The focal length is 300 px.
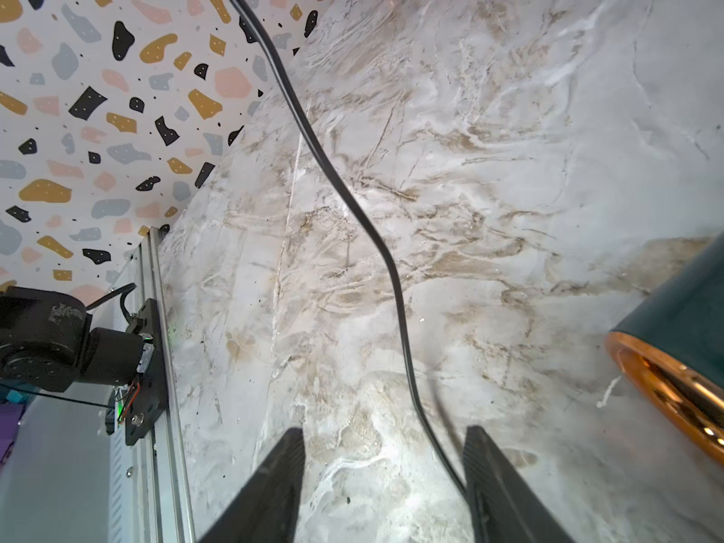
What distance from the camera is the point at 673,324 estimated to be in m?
0.09

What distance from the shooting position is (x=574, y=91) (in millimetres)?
205

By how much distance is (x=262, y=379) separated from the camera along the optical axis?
0.968 feet

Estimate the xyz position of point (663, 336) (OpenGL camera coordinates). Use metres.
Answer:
(0.097, -0.019, -0.091)

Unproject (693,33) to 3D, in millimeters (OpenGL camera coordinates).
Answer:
(205, 137, -171)

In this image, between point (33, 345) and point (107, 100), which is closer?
point (33, 345)

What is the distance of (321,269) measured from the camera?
0.30 metres

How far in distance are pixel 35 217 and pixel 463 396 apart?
2.446 ft

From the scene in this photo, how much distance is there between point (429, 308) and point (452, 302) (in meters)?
0.02

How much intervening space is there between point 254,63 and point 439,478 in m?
0.69

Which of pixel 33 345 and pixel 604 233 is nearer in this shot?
pixel 604 233

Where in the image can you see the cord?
(394, 281)

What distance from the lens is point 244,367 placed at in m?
0.32

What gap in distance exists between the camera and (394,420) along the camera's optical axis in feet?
0.67

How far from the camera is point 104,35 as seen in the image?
0.49 metres

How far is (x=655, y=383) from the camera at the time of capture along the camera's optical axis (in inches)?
4.79

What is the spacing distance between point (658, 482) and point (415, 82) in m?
0.34

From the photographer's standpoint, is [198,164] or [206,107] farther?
[198,164]
